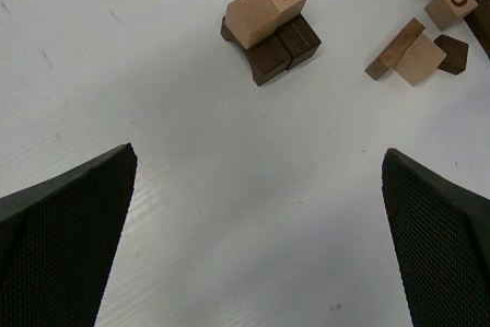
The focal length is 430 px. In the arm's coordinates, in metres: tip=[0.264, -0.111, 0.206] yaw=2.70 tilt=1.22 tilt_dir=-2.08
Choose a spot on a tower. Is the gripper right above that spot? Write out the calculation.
Tower: pixel (268, 31)
Going straight down, the gripper lands at: (223, 208)
Offset right in the image ≈ 0.028 m
Offset up in the image ≈ 0.136 m
Image right, in the arm's axes = (cos(yaw), sin(yaw)) = (cos(2.70), sin(2.70)) = (-0.904, 0.427)
Image up, in the arm's axes = (-sin(yaw), cos(yaw)) = (-0.427, -0.904)
Move = offset right * image right + offset up * image up = 0.028 * (-0.904, 0.427) + 0.136 * (-0.427, -0.904) = (-0.083, -0.111) m
Target = tip + move = (0.264, -0.111) + (-0.083, -0.111) = (0.181, -0.222) m
Length of the move = sqrt((-0.083)^2 + (-0.111)^2) = 0.139 m
Lined up (within 0.02 m)? 0.139 >= 0.02, so no
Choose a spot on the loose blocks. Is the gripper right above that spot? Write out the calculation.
Loose blocks: pixel (422, 46)
Going straight down, the gripper lands at: (223, 208)
Offset right in the image ≈ 0.168 m
Offset up in the image ≈ 0.143 m
Image right, in the arm's axes = (cos(yaw), sin(yaw)) = (cos(2.70), sin(2.70)) = (-0.904, 0.427)
Image up, in the arm's axes = (-sin(yaw), cos(yaw)) = (-0.427, -0.904)
Move = offset right * image right + offset up * image up = 0.168 * (-0.904, 0.427) + 0.143 * (-0.427, -0.904) = (-0.213, -0.058) m
Target = tip + move = (0.264, -0.111) + (-0.213, -0.058) = (0.051, -0.169) m
Length of the move = sqrt((-0.213)^2 + (-0.058)^2) = 0.221 m
Lined up (within 0.02 m)? 0.221 >= 0.02, so no
